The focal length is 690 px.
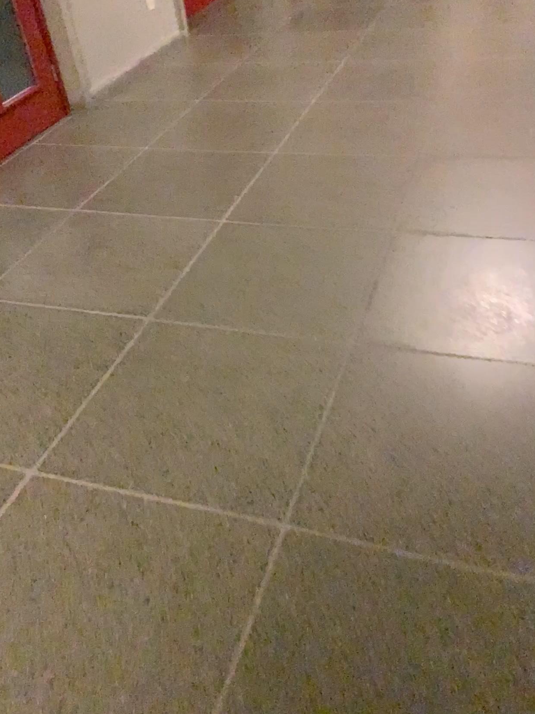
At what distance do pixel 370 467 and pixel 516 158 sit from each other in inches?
73.3

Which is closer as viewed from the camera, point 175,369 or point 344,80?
point 175,369

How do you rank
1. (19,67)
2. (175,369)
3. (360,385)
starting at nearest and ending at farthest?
(360,385) → (175,369) → (19,67)

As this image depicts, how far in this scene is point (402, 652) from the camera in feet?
4.36

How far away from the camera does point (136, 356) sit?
2.13 metres

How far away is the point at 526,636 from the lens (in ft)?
4.36

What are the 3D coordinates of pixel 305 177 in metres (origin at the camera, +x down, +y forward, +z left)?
(-0.79, 2.99, -0.16)

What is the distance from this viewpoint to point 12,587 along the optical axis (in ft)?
5.04

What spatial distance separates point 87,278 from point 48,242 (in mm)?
392

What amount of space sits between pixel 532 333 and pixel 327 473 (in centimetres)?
79

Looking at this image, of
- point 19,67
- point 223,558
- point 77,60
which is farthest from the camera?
point 77,60

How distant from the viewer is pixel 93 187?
316cm

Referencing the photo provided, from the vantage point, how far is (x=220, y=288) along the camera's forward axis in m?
2.37

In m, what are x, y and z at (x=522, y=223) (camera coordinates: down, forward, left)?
(-0.49, 2.51, -0.93)

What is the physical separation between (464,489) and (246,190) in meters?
1.78

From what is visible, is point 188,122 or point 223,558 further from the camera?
point 188,122

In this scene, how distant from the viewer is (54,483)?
176cm

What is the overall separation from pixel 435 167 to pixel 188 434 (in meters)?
1.75

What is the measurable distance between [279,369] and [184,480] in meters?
0.46

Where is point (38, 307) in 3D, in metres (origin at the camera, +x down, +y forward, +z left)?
(-0.17, 2.41, 0.80)

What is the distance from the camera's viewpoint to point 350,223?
2.63 meters

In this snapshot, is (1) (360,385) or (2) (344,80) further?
(2) (344,80)

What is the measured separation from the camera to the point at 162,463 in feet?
5.83
